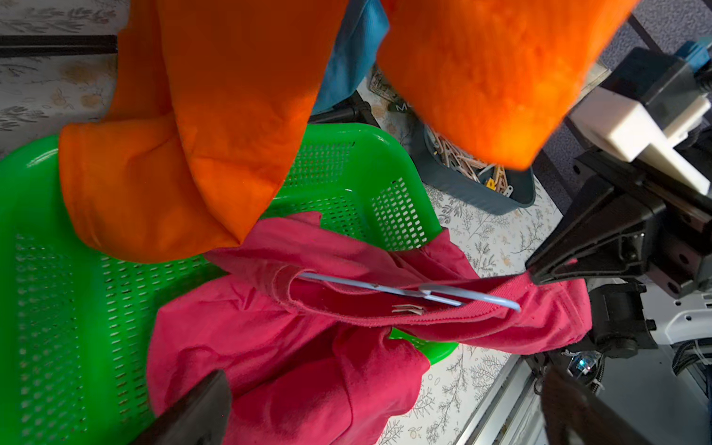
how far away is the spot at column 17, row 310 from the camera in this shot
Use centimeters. 22.3 centimeters
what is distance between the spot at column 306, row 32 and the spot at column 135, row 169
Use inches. 8.1 inches
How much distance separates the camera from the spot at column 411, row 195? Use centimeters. 39.5 centimeters
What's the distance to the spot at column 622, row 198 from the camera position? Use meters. 0.188 meters
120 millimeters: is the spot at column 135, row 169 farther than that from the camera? yes
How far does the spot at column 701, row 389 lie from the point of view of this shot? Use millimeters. 649 millimeters
